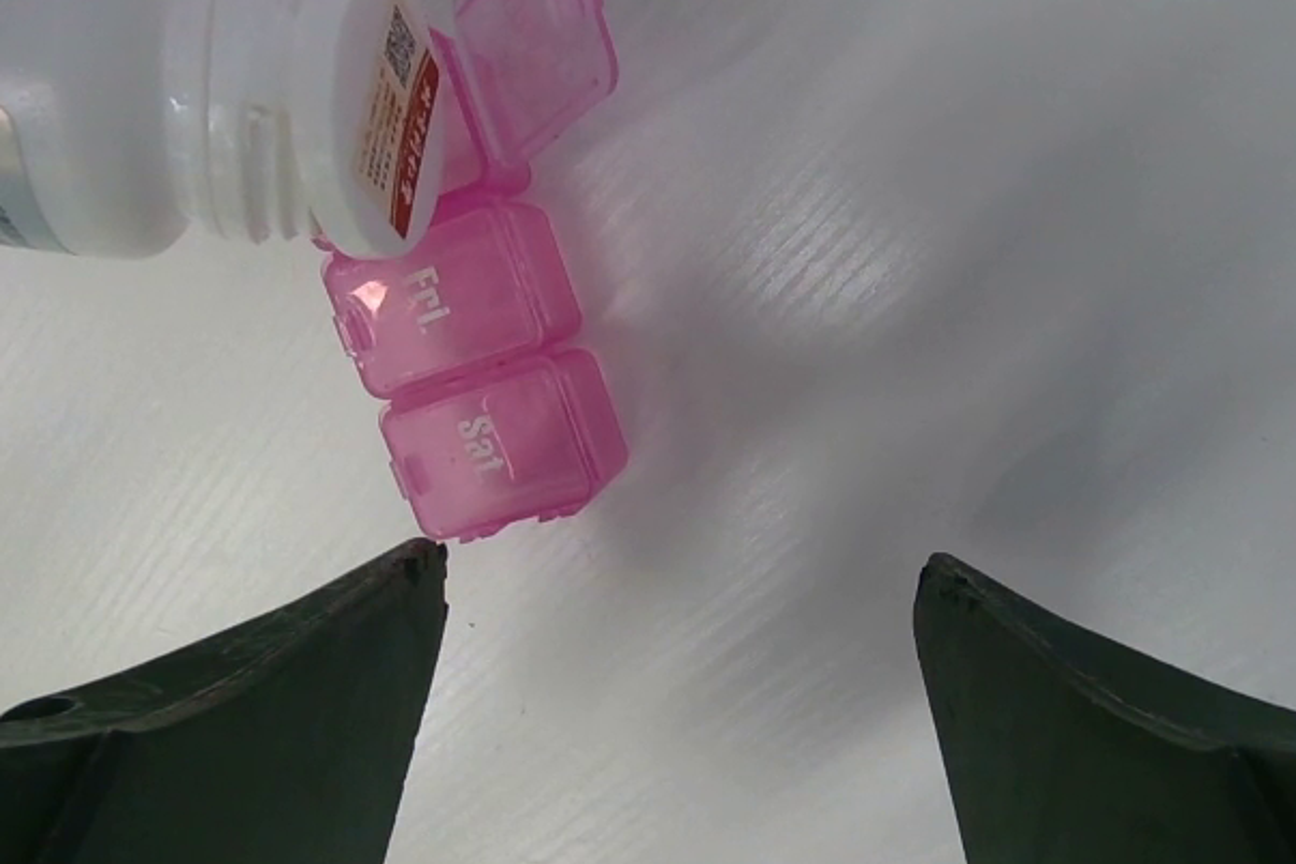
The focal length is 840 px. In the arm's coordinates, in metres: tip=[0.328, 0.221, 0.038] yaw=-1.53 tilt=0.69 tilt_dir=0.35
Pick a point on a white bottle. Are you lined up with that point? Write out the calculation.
White bottle: pixel (246, 95)
Where the gripper would land if it went straight down: (702, 532)
Error right in the image ≈ -0.042 m
Error up in the image ≈ 0.072 m
Image right, in the arm's axes = (cos(yaw), sin(yaw)) = (cos(-1.53), sin(-1.53)) = (0.041, -0.999)
Image up, in the arm's axes = (-sin(yaw), cos(yaw)) = (0.999, 0.041)
Move = error right × image right + error up × image up = -0.042 × (0.041, -0.999) + 0.072 × (0.999, 0.041) = (0.070, 0.045) m
Goal = tip + move = (0.328, 0.221) + (0.070, 0.045) = (0.398, 0.266) m
Length of the move = √(0.070² + 0.045²) = 0.083 m
Lined up (within 0.02 m)? 0.083 ≥ 0.02, so no
